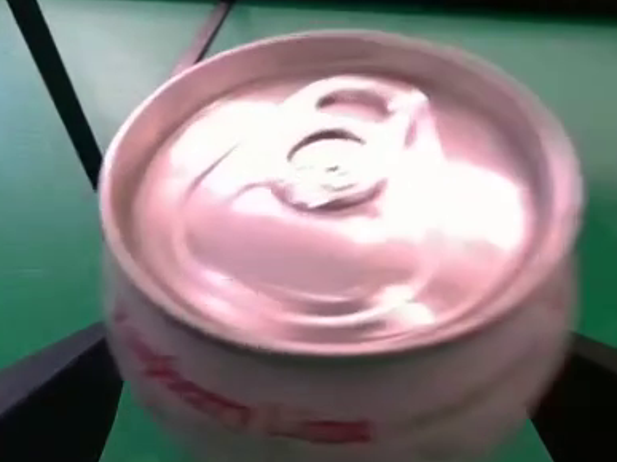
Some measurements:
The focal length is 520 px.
1. Tell me whether the silver cola can is above or below the gripper axis in the wrist view, and how far. Measure in m.
0.040m up
